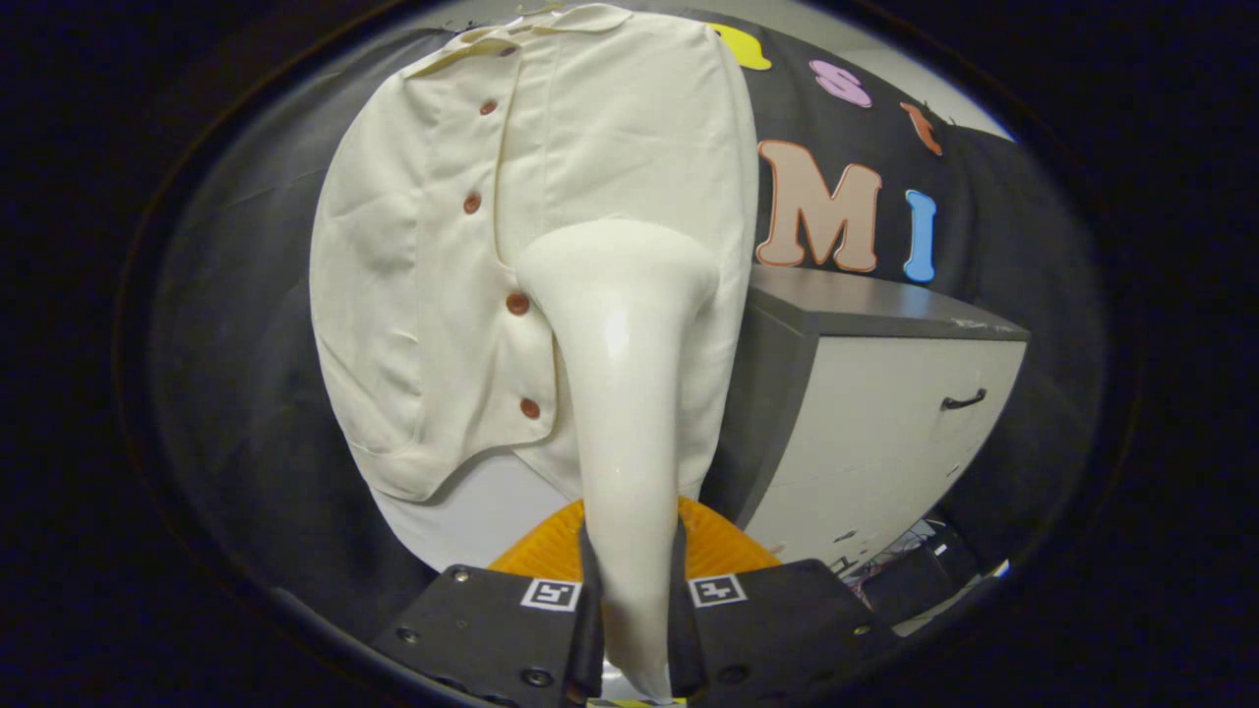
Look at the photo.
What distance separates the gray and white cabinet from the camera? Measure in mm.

199 millimetres

